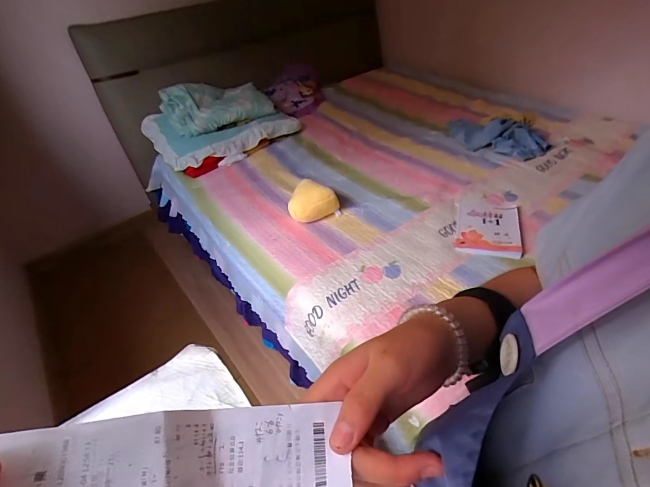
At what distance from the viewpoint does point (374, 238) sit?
51.08 inches

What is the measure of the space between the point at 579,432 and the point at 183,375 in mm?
640

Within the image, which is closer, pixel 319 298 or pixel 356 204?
pixel 319 298

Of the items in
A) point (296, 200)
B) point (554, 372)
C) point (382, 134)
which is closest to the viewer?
point (554, 372)

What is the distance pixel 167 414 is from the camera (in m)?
0.188

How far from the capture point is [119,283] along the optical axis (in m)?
2.060

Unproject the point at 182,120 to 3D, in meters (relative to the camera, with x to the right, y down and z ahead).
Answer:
(-0.680, -0.586, 1.704)

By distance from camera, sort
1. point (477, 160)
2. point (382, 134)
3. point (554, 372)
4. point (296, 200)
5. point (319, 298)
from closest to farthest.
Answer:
point (554, 372), point (319, 298), point (296, 200), point (477, 160), point (382, 134)

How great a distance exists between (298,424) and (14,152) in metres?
2.083

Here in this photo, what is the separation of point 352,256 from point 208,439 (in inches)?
41.05

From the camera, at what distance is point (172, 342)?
209.5 cm

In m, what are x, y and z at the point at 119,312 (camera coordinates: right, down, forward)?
(-1.176, 0.396, 2.050)

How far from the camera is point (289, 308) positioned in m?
1.157

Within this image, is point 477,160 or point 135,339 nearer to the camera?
point 477,160

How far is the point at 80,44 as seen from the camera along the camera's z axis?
1.564 m

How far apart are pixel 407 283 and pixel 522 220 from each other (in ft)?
1.820

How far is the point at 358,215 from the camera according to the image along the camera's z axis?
1435 mm

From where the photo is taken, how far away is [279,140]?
1.931 meters

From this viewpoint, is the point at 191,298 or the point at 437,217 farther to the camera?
the point at 191,298

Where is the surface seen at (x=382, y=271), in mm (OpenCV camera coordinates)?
(186, 91, 1152)

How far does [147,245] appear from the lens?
210.9 centimetres

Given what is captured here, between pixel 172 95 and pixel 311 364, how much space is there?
1414 mm

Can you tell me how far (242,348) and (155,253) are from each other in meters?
0.881
